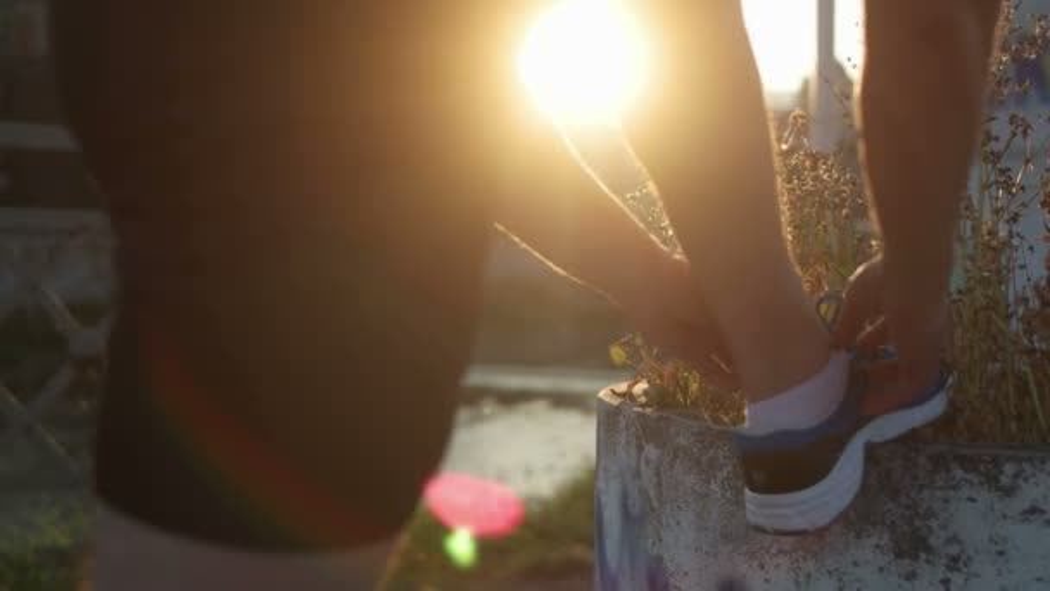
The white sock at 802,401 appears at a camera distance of 1.38 m.
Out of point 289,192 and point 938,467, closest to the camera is point 289,192.
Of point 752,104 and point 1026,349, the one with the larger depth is point 1026,349.
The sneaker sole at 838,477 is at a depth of 1.42 m.
